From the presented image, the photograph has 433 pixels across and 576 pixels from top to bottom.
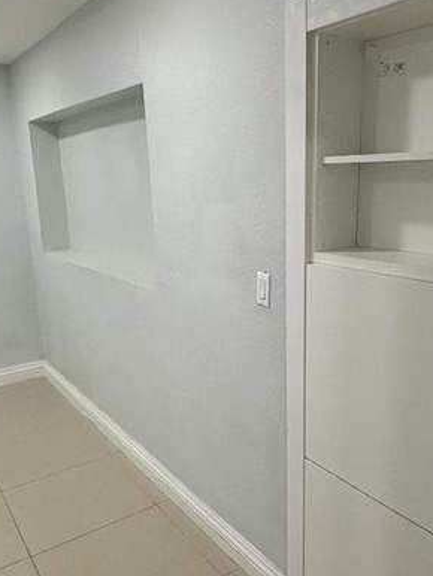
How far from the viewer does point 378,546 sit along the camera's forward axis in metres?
1.41

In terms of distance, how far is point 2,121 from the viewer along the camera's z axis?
389cm

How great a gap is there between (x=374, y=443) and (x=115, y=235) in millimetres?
2398

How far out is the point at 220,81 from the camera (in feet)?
5.73

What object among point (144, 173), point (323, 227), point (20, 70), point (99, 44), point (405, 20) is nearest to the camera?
point (405, 20)

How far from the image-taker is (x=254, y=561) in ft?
6.51

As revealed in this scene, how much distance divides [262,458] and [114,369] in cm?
140

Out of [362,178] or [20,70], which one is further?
[20,70]

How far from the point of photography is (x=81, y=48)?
268 cm

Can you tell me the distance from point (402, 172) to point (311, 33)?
1.42ft

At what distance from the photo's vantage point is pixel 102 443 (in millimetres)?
3171

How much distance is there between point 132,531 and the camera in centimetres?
233

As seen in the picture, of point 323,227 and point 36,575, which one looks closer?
point 323,227

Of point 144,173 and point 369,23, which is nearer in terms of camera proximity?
point 369,23

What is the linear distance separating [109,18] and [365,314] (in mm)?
1855

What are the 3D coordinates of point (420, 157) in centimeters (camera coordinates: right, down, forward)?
(47, -29, 115)

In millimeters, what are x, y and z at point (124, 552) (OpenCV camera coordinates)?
(-390, 1152, 2200)

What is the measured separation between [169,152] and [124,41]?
59 centimetres

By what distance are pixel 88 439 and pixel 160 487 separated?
2.58 feet

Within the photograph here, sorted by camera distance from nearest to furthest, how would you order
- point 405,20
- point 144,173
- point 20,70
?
point 405,20 < point 144,173 < point 20,70

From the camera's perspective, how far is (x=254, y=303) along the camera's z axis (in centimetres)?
177

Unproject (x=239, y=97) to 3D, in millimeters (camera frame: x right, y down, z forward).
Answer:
(81, -610, 1673)

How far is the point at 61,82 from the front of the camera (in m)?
2.99
